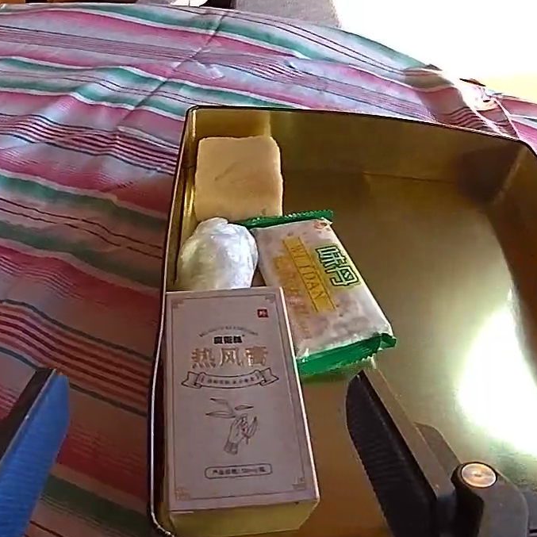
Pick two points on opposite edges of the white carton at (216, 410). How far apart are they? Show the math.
Real span ≈ 5.2 cm
Opposite edges: (163, 417), (304, 400)
Span in pixels = √((304 − 163)² + (417 − 400)²) = 142 px
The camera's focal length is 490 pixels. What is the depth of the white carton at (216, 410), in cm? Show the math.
Depth = focal length × real span ÷ span in pixels = 490 × 5.2 ÷ 142 = 17.9 cm
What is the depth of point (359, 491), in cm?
19.8
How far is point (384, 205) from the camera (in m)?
0.34
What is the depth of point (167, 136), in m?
0.39
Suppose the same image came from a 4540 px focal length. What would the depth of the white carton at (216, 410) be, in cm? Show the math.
Depth = focal length × real span ÷ span in pixels = 4540 × 5.2 ÷ 142 = 166.3 cm
